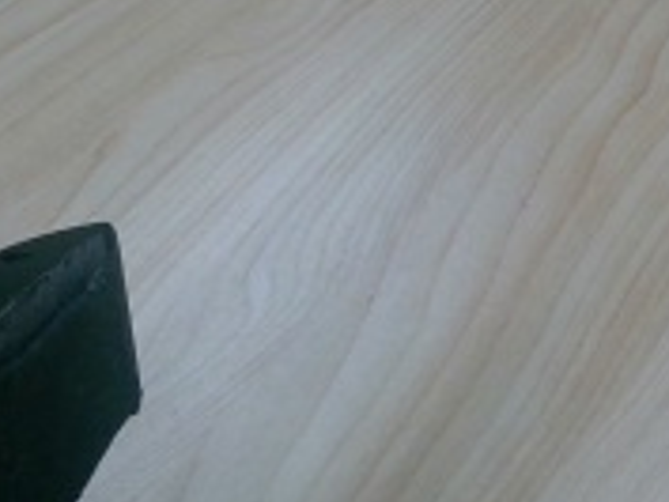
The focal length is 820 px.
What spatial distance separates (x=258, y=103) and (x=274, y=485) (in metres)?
0.133

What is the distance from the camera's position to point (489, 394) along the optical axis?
23.4cm

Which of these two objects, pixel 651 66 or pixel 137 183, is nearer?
pixel 137 183

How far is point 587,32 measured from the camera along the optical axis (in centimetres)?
30.6

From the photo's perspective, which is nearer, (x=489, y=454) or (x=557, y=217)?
(x=489, y=454)

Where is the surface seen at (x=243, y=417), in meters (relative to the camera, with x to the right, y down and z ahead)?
(-0.024, 0.046, 0.235)

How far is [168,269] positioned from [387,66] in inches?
4.26

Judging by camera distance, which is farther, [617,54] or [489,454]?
[617,54]

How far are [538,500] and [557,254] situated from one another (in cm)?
7.9

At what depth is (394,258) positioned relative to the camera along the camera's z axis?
0.259 meters

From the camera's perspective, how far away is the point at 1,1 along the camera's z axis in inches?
12.55

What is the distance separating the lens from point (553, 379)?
9.29 inches

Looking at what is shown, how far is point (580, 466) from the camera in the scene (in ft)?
0.730

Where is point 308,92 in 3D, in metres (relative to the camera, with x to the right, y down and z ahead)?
(-0.008, -0.056, 0.294)

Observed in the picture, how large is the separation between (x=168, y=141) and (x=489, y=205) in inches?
4.28

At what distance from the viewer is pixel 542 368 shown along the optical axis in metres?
0.238

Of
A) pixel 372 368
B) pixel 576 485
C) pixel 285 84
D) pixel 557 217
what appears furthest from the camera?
pixel 285 84

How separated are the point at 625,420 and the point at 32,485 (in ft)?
0.625

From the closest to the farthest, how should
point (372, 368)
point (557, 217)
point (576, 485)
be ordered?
point (576, 485) < point (372, 368) < point (557, 217)

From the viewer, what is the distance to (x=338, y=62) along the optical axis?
0.301 metres

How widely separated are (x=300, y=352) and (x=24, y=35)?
0.159m

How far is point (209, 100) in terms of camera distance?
0.293 meters

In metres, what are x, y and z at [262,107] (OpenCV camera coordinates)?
(-0.023, -0.049, 0.291)
